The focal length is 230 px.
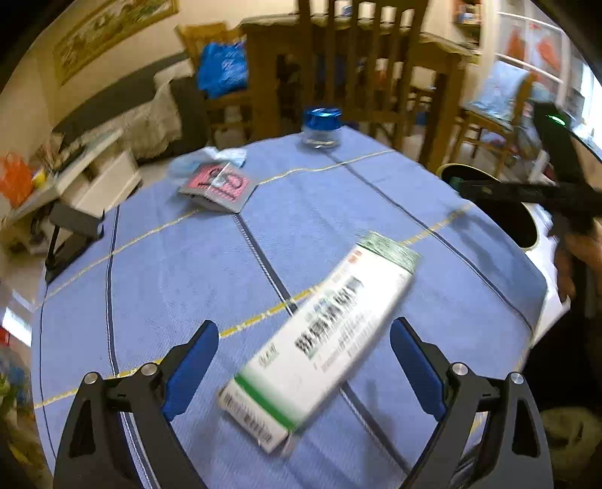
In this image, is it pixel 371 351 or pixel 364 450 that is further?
pixel 371 351

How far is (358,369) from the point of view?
0.450 ft

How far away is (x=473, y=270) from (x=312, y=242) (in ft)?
0.537

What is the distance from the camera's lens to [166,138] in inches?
47.75

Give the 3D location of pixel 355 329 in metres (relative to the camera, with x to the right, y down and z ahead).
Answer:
(0.031, 0.041, 0.128)

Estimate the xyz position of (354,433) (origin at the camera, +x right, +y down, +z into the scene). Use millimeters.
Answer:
(32, 107, 110)

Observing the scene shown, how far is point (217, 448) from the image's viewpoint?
0.343ft

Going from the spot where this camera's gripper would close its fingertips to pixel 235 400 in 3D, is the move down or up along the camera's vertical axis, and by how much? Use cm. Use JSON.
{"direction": "down", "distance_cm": 4.6}

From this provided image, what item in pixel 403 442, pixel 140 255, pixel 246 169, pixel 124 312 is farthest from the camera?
pixel 246 169

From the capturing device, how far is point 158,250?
211mm

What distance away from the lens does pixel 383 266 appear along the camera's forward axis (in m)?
0.152

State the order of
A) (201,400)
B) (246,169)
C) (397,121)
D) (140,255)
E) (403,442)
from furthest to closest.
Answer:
1. (397,121)
2. (246,169)
3. (140,255)
4. (201,400)
5. (403,442)

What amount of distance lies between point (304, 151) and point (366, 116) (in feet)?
1.718

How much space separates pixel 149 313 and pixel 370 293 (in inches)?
7.09

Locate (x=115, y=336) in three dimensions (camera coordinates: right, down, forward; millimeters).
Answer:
(-171, 70, 150)

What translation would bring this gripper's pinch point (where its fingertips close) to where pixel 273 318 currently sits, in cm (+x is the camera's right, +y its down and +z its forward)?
(-2.1, 0.8, 3.4)

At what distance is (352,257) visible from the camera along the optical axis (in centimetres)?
15.9

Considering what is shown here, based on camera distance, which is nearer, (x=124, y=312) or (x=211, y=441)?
(x=211, y=441)

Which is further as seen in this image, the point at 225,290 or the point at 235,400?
the point at 225,290

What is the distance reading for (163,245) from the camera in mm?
215

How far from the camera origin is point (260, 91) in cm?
62.5

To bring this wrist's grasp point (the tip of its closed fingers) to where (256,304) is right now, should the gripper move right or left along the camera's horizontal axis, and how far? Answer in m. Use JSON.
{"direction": "left", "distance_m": 0.035}

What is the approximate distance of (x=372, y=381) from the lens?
13.1 cm

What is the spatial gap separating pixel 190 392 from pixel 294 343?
0.219ft

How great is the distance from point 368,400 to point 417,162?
42.89 inches

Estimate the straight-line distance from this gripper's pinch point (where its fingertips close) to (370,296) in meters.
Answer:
0.046

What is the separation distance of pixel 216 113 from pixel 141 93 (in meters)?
1.256
